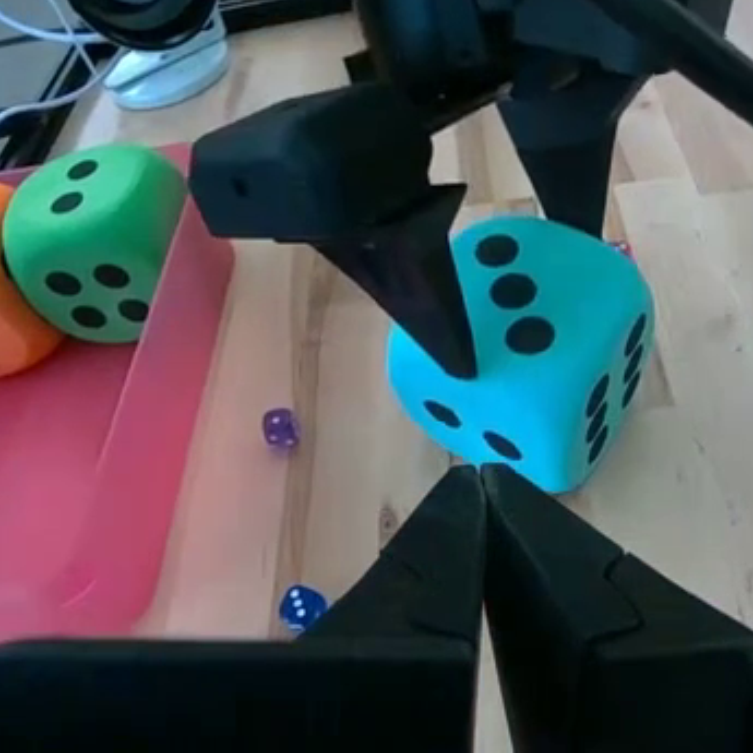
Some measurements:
### If you removed whichever of the big dice seen at <557, 302> or the bright green die seen at <97, 204> is further right in the image, which would remain?
The bright green die.

### When adding a border on one side to centre the big dice seen at <557, 302>, which side gets the border, left or right?
Right.

